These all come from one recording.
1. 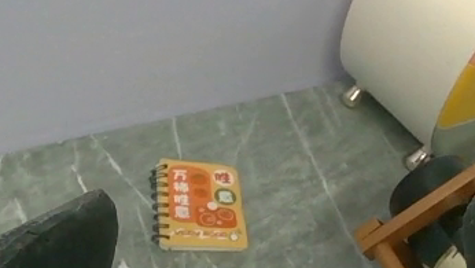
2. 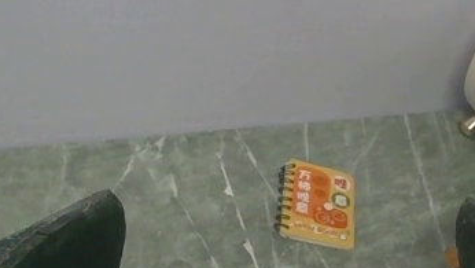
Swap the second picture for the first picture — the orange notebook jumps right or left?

left

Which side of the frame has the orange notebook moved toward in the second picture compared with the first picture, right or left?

right

